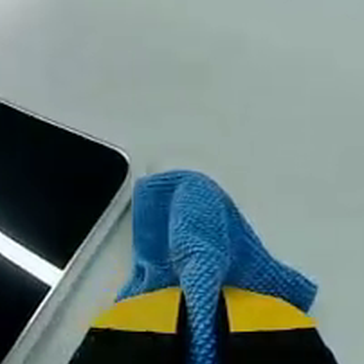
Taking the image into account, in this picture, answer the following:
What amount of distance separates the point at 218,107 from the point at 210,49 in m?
0.06

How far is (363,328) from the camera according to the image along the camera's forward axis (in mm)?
130

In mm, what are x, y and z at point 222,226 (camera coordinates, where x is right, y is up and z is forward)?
(13, -15, 126)

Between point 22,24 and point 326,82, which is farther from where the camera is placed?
point 22,24

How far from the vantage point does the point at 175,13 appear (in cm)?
27.0

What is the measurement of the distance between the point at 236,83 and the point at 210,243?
0.416 ft

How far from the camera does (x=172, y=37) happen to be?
250 mm

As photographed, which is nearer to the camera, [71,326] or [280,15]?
[71,326]

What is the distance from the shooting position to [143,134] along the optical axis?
0.638 feet

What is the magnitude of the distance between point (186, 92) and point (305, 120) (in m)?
0.07

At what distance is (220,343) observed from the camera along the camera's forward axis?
0.09 metres

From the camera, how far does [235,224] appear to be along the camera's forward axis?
129 millimetres

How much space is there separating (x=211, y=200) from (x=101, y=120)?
9.6cm

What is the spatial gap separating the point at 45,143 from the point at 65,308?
87 mm

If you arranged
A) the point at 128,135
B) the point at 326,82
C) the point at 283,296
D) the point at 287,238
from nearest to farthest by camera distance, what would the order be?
the point at 283,296 → the point at 287,238 → the point at 128,135 → the point at 326,82

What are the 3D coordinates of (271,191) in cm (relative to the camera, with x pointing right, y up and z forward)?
(4.1, -0.5, 17.1)

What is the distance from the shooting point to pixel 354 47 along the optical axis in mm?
242

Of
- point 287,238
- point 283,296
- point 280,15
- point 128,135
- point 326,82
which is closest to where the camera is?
point 283,296

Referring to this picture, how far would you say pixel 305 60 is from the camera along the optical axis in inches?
9.12

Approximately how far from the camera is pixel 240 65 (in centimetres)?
22.8

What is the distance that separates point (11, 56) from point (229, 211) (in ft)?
0.66

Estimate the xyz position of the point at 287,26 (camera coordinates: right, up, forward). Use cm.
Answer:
(7.9, 11.4, 25.8)

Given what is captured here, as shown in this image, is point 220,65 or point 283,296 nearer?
point 283,296
